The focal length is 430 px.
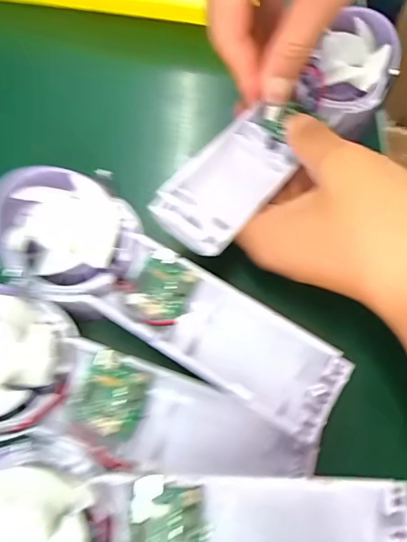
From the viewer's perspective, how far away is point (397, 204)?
0.174 metres

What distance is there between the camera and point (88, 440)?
0.582 ft

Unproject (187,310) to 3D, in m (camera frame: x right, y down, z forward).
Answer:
(-0.008, 0.020, 0.214)

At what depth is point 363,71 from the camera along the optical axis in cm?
24.0

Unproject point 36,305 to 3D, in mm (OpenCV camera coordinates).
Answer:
(-76, 16, 195)

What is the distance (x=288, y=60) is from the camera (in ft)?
0.715

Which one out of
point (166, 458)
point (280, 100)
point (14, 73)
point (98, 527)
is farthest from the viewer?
point (14, 73)

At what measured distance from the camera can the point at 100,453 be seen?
0.566ft

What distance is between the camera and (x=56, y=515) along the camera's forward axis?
0.146 meters

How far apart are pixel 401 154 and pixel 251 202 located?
59.3cm

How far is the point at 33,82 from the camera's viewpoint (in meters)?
0.373

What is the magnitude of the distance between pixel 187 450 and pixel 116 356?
0.052 metres

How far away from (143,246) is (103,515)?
11.8cm

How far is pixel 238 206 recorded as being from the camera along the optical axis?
0.742 feet

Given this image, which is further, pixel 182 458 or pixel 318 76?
pixel 318 76

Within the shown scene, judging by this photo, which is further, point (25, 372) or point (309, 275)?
point (309, 275)

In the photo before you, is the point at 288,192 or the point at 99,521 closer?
the point at 99,521

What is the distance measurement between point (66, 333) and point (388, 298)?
0.141 meters

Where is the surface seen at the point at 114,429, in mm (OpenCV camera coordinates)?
(-37, 66, 176)

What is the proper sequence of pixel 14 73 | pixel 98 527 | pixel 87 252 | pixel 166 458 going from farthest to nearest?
pixel 14 73 > pixel 87 252 > pixel 166 458 > pixel 98 527

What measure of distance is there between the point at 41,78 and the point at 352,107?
10.29 inches

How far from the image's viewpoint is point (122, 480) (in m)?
0.161

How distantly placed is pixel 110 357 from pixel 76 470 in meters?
0.047
